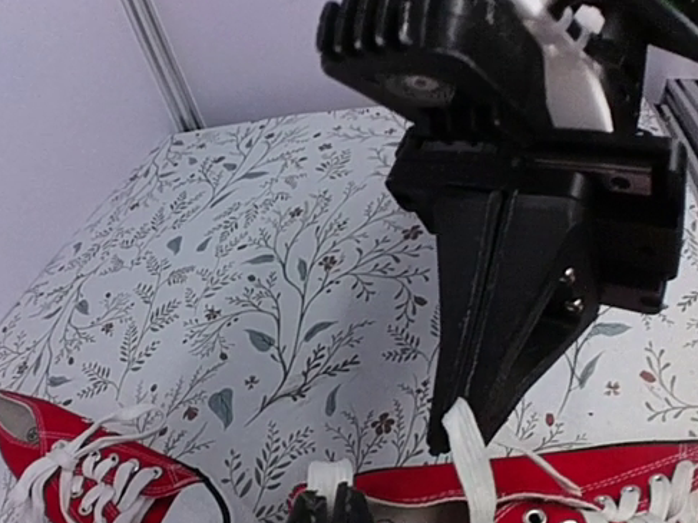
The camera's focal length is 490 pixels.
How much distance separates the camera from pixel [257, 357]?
34.9 cm
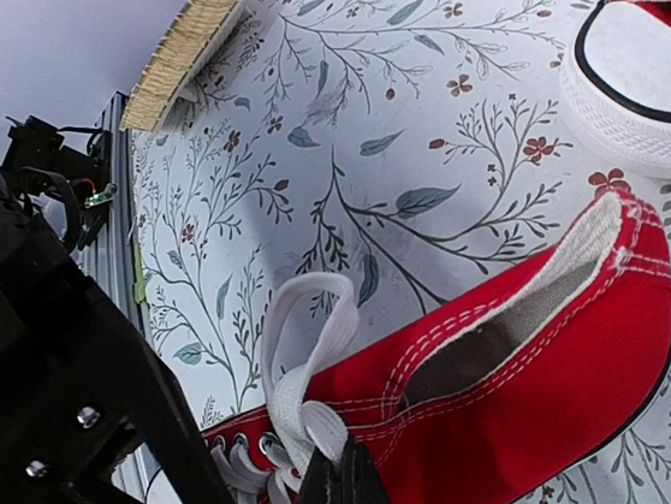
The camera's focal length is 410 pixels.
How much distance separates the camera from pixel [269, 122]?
27.7 cm
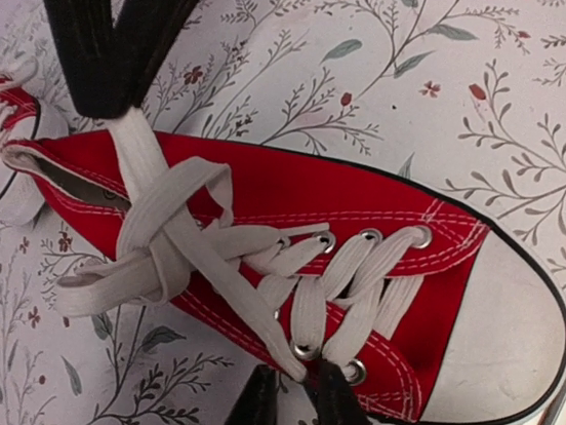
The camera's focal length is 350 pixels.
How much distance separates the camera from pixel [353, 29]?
18.4 cm
